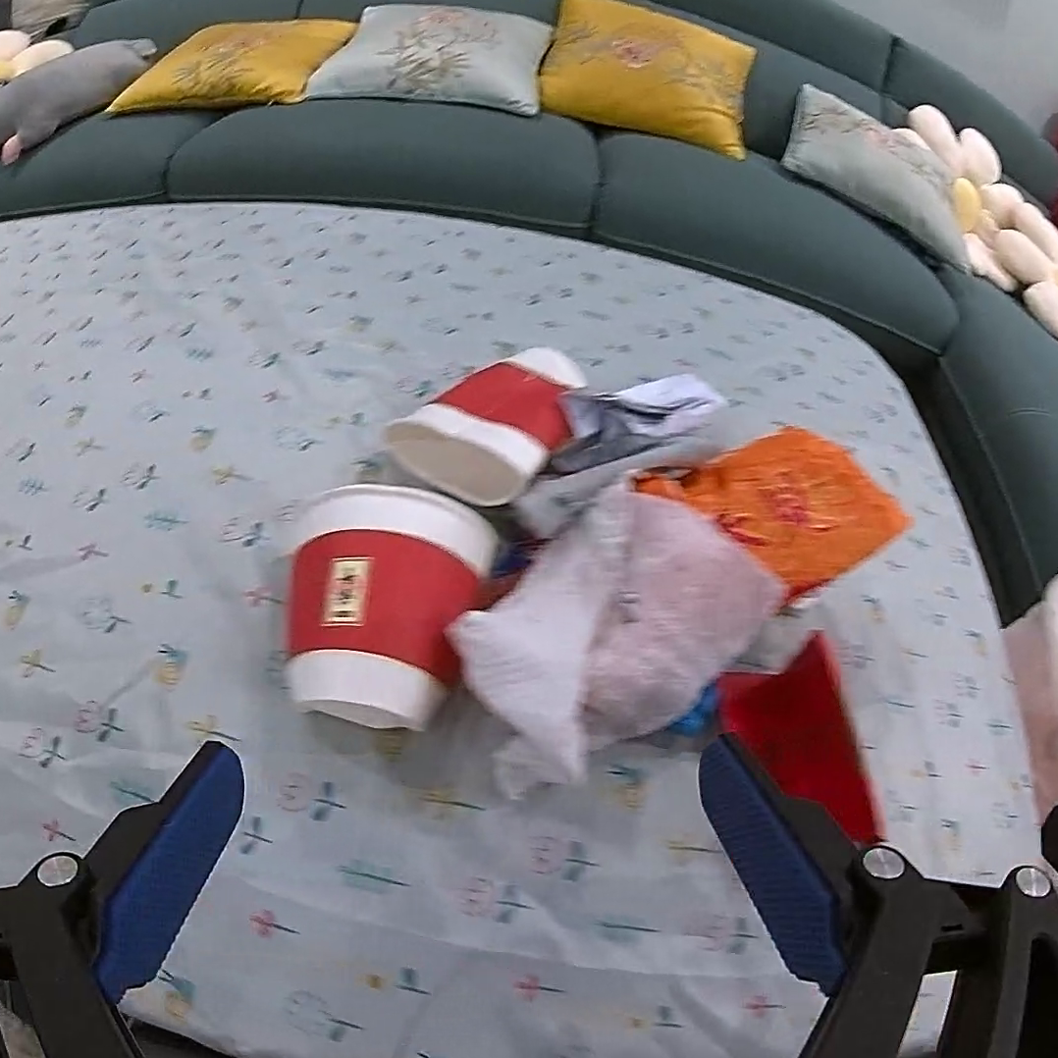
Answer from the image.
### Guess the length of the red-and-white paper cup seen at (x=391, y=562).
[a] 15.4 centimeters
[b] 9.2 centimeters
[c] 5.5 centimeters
b

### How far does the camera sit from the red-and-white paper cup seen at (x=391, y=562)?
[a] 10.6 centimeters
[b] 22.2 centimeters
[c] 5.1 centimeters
b

